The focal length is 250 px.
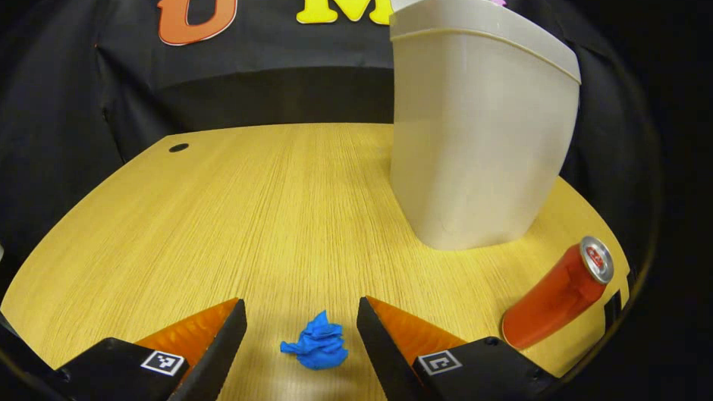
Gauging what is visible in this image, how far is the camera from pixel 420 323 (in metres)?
0.11

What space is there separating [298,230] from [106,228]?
295 millimetres

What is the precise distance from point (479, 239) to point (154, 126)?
82.9cm

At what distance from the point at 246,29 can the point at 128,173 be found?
506 mm

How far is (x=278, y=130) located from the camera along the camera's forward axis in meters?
0.55

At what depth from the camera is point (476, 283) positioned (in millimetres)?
215

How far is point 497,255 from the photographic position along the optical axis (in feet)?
0.82

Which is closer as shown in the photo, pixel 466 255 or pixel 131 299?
pixel 131 299

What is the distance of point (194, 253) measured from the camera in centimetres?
21.0

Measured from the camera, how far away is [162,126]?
513 millimetres

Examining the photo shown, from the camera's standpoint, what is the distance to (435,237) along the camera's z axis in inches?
9.60

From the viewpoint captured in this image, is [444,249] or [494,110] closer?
[494,110]

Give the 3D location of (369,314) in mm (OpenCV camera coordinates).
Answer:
(11, 77, 132)

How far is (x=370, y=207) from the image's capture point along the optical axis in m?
0.31

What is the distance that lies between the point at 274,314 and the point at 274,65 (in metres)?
0.61

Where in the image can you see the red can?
(555, 292)

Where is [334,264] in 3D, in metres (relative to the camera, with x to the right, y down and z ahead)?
(-0.020, 0.070, 0.225)

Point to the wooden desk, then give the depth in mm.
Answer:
[249, 217], 272 mm

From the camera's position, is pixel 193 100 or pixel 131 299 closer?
pixel 131 299
